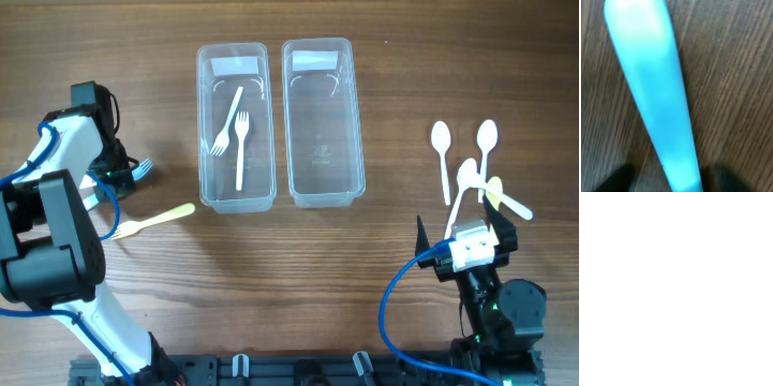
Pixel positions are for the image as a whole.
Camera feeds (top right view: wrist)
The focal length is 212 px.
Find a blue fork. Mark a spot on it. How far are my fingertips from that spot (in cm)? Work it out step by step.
Where the fingertips would meet: pixel (674, 174), depth ~ 9.5 cm
Blue fork: pixel (656, 99), depth ~ 7.5 cm
Forward = object depth - fingertip depth = 7.5 - 9.5 = -2.0 cm
Right of the fingertips ~ -0.6 cm
Down from the fingertips ~ -3.4 cm
Straight-line distance = sqrt(forward**2 + right**2 + down**2) = sqrt((-2.0)**2 + (-0.6)**2 + (-3.4)**2) = 4.0 cm
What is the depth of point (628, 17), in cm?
6.9
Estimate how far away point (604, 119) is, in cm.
9.1
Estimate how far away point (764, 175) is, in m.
0.102
